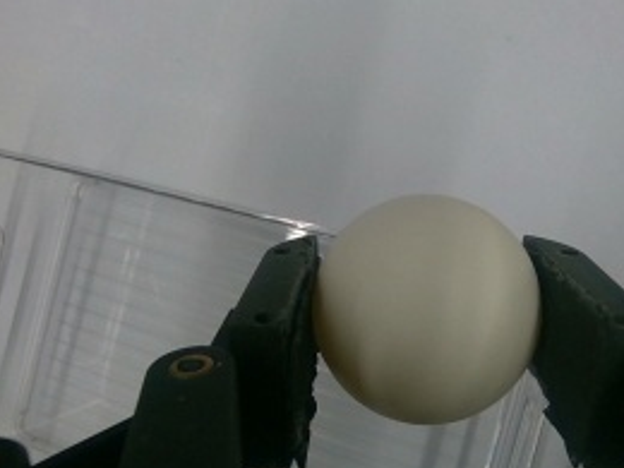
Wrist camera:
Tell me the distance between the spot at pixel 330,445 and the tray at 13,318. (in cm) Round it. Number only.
20
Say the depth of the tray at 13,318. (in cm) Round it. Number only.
32
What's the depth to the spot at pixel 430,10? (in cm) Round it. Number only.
25
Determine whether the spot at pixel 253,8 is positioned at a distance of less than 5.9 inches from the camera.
nope
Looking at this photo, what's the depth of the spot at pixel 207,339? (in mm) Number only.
277
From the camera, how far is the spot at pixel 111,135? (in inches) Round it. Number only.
12
